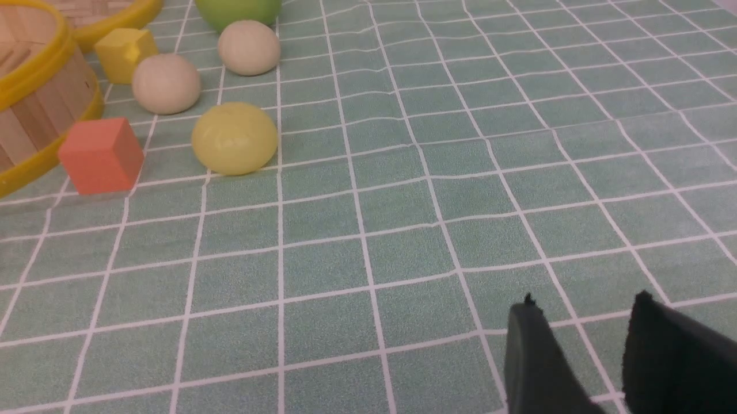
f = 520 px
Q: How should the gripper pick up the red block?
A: Close the fingers on two opposite flat sides and lift it straight up.
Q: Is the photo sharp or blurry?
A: It's reasonably sharp, with the grid lines on the cloth clearly visible.
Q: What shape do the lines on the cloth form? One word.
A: Grid
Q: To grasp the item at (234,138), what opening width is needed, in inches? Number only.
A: 2.2
